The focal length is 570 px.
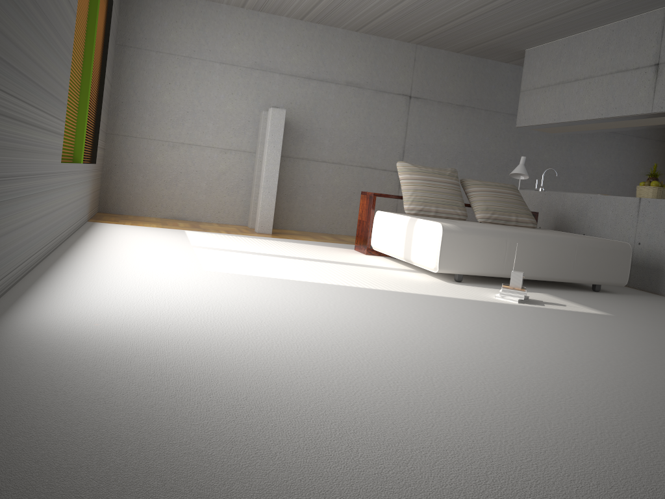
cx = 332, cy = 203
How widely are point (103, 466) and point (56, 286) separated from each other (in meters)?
2.06

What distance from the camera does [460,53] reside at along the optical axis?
941cm

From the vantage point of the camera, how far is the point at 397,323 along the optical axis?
3.25 m

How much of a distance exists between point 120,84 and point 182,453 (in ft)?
23.8

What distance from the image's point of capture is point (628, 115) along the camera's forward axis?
6.73 metres

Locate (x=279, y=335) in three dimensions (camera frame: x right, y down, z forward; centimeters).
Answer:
(-25, 62, 271)

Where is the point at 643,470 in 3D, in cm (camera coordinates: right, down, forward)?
(92, 79, 170)

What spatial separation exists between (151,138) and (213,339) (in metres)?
6.08

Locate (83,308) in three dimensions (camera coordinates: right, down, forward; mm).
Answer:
(-1200, 508, 2766)

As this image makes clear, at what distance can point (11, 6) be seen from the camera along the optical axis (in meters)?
2.41

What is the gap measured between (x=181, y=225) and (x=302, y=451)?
6.14m

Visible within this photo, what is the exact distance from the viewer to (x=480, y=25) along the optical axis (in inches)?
307

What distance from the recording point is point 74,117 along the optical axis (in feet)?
17.0

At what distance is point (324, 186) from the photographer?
885 centimetres

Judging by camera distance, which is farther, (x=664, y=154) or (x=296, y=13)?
(x=664, y=154)

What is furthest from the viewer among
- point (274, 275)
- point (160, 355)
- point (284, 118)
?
point (284, 118)

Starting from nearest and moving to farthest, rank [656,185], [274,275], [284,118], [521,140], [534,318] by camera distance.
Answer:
[534,318]
[274,275]
[656,185]
[284,118]
[521,140]

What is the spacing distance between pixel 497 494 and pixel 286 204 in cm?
735

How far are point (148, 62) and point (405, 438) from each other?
24.1ft

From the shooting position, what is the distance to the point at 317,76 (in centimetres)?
871

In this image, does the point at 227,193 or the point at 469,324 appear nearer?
the point at 469,324

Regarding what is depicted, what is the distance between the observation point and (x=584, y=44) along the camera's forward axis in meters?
7.55

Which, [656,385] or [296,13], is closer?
[656,385]
